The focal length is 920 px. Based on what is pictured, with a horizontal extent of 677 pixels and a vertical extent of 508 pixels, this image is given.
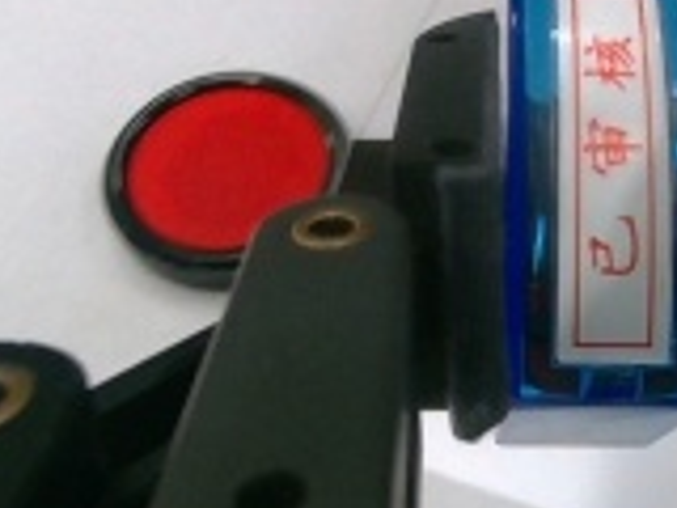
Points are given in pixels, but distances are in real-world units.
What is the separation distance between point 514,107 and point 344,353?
0.04 metres

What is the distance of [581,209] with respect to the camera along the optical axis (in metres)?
0.10

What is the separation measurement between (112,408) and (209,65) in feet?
0.78

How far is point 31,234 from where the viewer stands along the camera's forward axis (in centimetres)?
28.0

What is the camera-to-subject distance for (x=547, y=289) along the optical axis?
0.10 metres

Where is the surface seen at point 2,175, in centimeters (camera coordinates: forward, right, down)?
(29.1, -9.5, -2.4)

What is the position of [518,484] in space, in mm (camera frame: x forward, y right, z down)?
(230, 45, 58)

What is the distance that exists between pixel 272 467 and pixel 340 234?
0.098 feet

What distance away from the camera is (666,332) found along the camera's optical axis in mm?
95

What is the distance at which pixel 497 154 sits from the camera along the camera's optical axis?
8.8 cm

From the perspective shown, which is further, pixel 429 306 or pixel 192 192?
pixel 192 192

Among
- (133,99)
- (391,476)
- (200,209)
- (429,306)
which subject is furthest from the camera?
(133,99)

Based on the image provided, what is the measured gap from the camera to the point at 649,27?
0.324ft

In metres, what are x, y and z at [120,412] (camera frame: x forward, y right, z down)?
(0.079, -0.017, 0.012)

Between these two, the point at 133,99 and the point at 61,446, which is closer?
the point at 61,446

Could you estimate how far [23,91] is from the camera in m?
0.31

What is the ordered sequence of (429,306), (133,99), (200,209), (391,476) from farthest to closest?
1. (133,99)
2. (200,209)
3. (429,306)
4. (391,476)

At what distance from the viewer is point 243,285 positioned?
0.08 metres

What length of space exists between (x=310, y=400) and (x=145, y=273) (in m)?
0.21

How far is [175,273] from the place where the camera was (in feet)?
0.85

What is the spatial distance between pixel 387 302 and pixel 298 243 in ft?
0.04

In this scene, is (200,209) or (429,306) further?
(200,209)
